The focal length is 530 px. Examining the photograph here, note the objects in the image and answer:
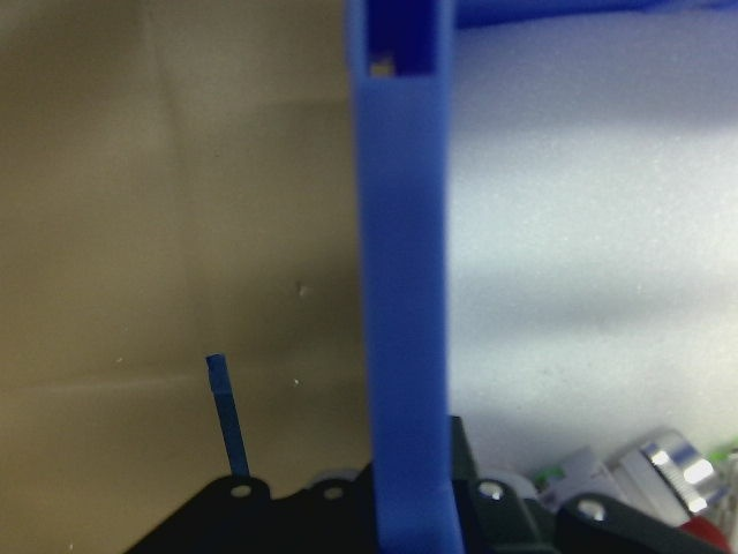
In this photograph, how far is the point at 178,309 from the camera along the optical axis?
265mm

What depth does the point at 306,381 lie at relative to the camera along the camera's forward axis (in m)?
0.28

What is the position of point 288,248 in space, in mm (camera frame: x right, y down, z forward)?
(-41, -14, 257)

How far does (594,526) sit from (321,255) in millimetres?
181

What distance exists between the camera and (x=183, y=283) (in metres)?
0.26

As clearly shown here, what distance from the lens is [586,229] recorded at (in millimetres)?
226

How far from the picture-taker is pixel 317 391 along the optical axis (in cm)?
28.1

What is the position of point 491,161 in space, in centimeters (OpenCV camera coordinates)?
(4.8, -4.7, 21.6)

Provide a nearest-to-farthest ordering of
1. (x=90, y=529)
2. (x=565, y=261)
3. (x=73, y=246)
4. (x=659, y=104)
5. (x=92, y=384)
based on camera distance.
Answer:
1. (x=659, y=104)
2. (x=565, y=261)
3. (x=73, y=246)
4. (x=92, y=384)
5. (x=90, y=529)

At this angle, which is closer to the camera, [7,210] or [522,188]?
[522,188]

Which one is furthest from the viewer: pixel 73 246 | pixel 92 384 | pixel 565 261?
pixel 92 384

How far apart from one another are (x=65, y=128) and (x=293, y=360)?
0.15 meters

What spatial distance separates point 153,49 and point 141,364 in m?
0.15

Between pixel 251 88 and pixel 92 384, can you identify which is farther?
pixel 92 384

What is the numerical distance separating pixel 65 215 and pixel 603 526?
25.1 cm

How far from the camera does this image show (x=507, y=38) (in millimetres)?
200

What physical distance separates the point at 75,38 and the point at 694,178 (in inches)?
10.42

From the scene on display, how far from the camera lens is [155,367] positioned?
0.901ft

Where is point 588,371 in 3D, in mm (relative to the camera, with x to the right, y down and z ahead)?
(99, 43, 246)

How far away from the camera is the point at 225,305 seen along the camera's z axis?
265 mm

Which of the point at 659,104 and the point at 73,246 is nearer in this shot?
the point at 659,104

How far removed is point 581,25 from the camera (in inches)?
7.79

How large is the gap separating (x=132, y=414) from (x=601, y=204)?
253 mm
